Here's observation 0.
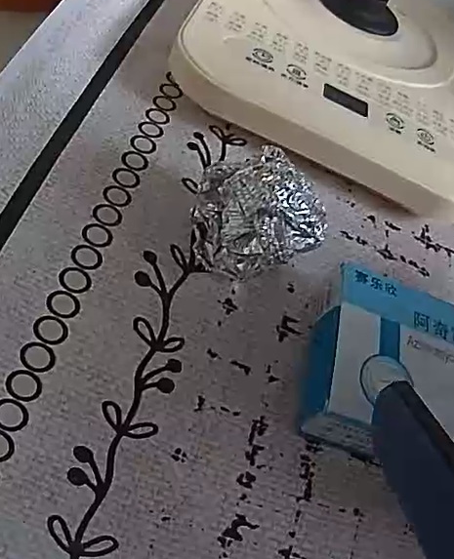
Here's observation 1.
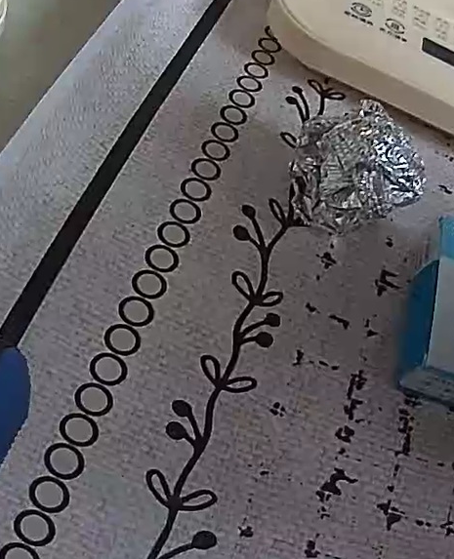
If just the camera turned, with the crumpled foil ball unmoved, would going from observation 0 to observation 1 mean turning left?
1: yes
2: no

1

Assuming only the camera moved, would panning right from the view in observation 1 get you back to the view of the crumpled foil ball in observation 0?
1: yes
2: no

1

